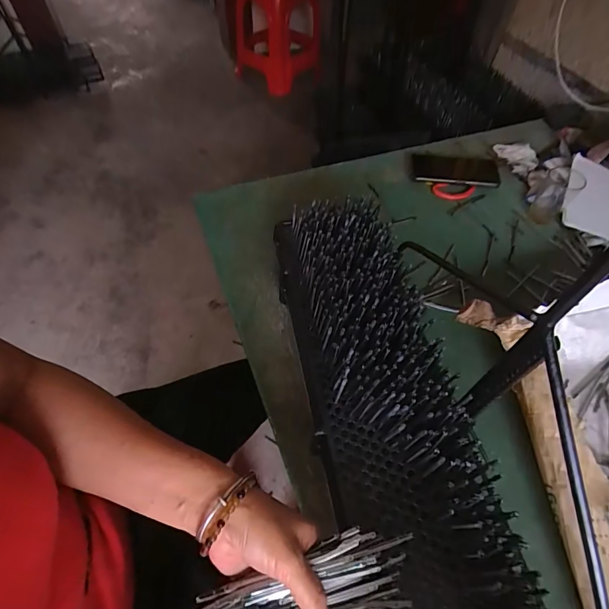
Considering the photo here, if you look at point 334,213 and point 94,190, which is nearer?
point 334,213

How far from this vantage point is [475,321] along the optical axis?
1.700 feet

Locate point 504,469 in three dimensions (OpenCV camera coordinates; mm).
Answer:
(235, 194, 446)

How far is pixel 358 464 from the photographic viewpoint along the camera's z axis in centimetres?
35.6

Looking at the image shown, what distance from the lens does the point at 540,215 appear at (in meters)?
0.68

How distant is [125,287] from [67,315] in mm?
209

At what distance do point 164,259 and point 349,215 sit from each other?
1176mm

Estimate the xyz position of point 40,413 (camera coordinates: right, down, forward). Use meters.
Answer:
(-0.212, 0.088, 0.304)

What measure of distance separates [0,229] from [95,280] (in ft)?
1.93

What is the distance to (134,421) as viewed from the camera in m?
0.33

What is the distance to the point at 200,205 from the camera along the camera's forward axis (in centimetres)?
70.5

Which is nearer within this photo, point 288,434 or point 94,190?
point 288,434

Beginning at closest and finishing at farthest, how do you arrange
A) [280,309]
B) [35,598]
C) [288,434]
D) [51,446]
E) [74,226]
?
[35,598]
[51,446]
[288,434]
[280,309]
[74,226]

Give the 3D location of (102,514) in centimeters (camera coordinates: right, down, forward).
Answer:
(-18.4, 19.1, 34.4)

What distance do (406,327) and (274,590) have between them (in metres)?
0.26

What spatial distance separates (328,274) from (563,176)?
56.5 cm

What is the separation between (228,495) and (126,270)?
1373 mm

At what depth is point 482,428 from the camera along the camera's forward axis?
47.5 cm

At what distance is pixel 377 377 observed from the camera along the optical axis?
363mm

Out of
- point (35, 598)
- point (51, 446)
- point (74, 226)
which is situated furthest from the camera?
point (74, 226)

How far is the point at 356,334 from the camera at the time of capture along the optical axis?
1.276 feet

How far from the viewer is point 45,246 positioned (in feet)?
5.01

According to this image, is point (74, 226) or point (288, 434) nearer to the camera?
point (288, 434)
